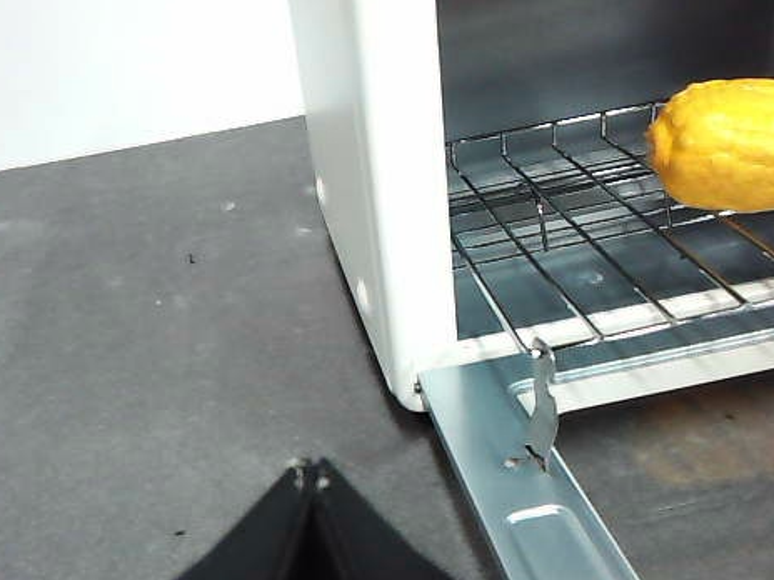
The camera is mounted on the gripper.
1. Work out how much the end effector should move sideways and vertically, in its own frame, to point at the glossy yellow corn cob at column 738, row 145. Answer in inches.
right 5.5; up 1.6
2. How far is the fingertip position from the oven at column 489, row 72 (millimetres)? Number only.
371
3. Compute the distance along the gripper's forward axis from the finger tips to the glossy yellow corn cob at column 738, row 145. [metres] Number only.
0.151
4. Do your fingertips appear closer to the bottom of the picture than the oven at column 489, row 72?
yes
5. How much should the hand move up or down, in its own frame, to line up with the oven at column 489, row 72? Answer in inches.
up 2.3
